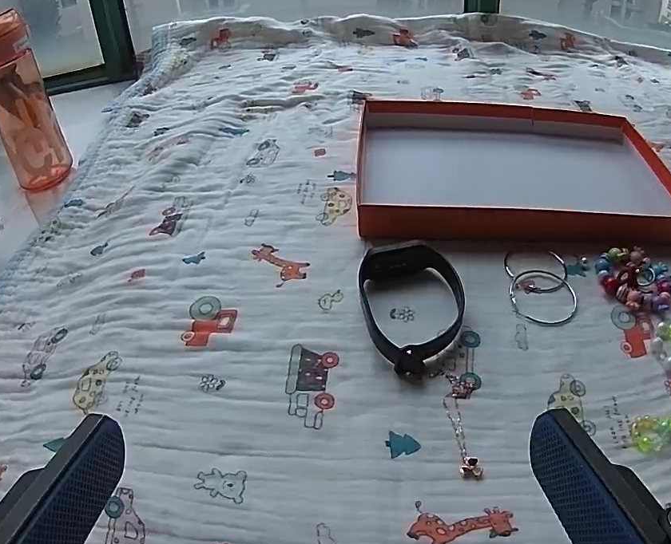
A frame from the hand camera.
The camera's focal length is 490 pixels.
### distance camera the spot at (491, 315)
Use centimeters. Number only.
31.7

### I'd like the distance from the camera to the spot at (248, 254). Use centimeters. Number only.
37.6

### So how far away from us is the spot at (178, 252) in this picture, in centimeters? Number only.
38.2

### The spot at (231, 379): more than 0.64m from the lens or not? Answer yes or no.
no

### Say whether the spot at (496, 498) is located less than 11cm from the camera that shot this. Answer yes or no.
no

